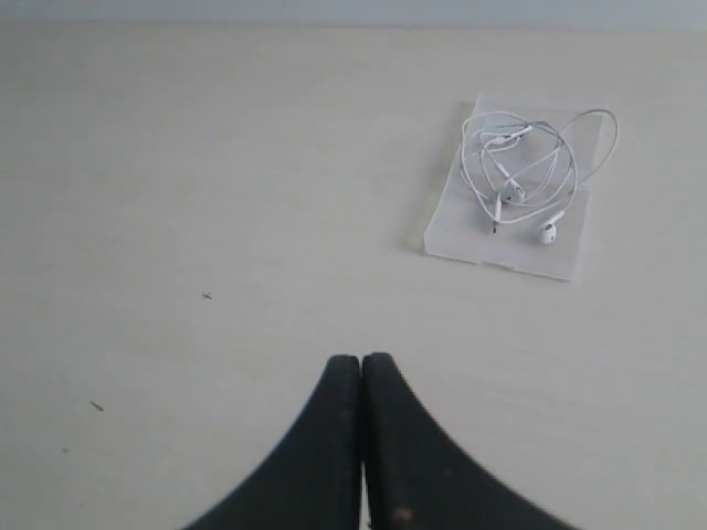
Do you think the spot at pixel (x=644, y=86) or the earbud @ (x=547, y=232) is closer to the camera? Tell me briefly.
Pretty sure it's the earbud @ (x=547, y=232).
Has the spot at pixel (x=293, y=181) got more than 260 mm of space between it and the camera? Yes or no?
yes
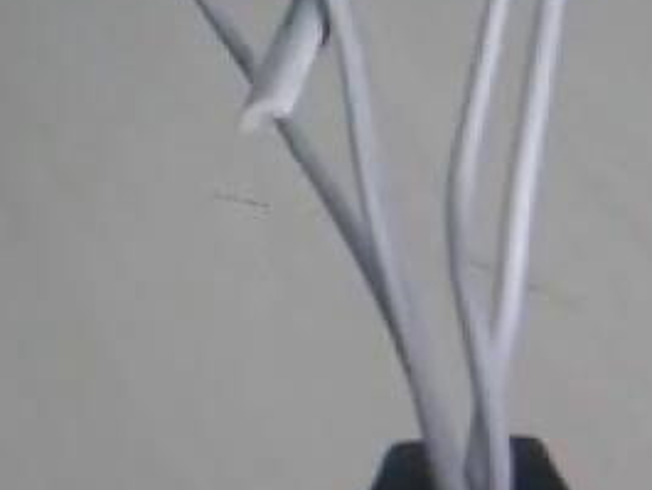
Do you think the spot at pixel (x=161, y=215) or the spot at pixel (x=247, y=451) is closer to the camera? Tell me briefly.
Pretty sure it's the spot at pixel (x=247, y=451).
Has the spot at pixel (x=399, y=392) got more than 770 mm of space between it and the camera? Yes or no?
no
